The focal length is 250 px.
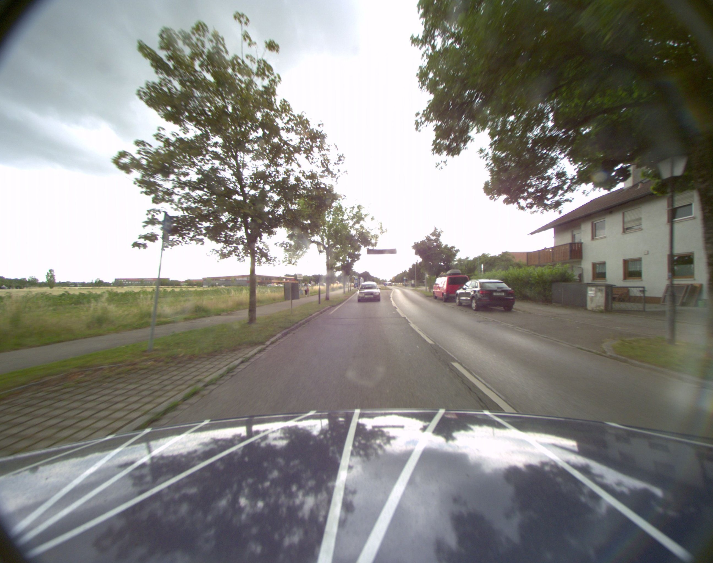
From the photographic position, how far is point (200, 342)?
257 inches

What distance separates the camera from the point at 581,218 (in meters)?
16.6

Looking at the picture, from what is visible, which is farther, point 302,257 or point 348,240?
point 302,257

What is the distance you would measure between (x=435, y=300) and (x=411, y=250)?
307 inches

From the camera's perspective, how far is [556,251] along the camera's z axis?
19.2m

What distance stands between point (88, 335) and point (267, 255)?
19.5 ft

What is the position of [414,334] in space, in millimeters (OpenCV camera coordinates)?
(1729, 1541, 7697)

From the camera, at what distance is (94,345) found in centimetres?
671

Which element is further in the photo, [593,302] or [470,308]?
[470,308]

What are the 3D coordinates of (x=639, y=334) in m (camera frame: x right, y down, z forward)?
(8.23, 1.48, 7.32)

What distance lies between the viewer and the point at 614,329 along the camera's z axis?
815 cm

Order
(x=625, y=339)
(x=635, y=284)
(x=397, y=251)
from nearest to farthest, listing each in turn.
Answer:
(x=625, y=339)
(x=635, y=284)
(x=397, y=251)

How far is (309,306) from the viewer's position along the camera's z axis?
54.5 ft

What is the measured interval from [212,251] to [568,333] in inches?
472

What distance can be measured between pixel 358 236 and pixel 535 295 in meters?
12.0

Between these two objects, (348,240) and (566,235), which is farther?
(566,235)

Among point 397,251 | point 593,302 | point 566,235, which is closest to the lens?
point 593,302

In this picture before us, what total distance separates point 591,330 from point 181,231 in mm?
13182

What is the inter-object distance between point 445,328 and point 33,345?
11365mm

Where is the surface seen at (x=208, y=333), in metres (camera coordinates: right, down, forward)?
(-4.50, 1.48, 7.53)

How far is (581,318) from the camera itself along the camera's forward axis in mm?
10461

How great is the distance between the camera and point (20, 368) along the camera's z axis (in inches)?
184

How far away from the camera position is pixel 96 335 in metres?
7.73
